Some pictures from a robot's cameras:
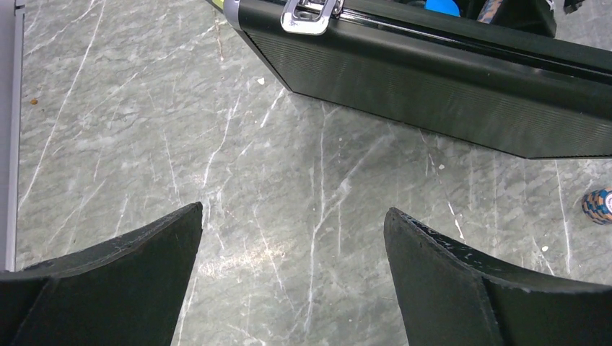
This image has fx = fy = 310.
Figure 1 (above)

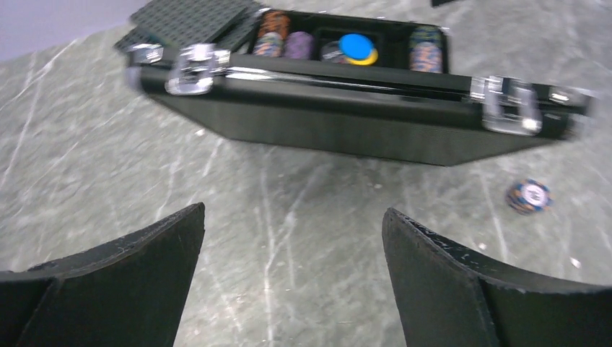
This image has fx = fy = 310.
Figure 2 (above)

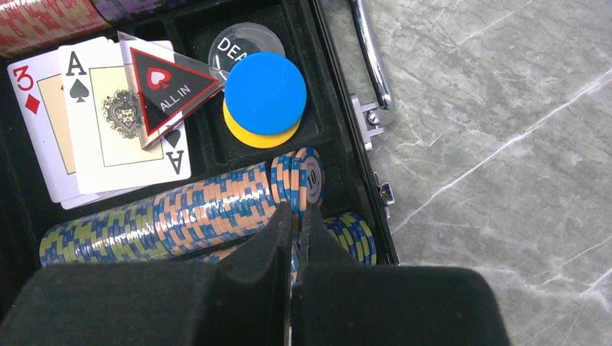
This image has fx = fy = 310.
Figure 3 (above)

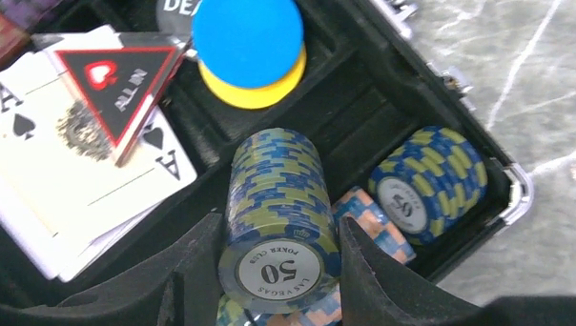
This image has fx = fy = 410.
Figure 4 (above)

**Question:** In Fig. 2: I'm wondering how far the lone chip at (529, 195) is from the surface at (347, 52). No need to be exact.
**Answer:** About 31 cm.

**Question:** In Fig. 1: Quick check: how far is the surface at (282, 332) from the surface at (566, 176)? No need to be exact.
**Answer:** About 38 cm.

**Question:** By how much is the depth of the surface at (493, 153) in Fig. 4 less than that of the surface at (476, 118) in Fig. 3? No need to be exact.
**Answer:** 5 cm.

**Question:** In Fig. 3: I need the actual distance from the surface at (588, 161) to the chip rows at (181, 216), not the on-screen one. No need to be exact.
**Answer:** About 27 cm.

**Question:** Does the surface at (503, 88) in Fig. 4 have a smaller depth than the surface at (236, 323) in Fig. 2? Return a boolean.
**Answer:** True

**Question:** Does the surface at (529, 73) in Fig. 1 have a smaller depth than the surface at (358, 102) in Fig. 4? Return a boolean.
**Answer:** True

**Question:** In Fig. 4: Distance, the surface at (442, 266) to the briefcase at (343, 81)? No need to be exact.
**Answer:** About 9 cm.

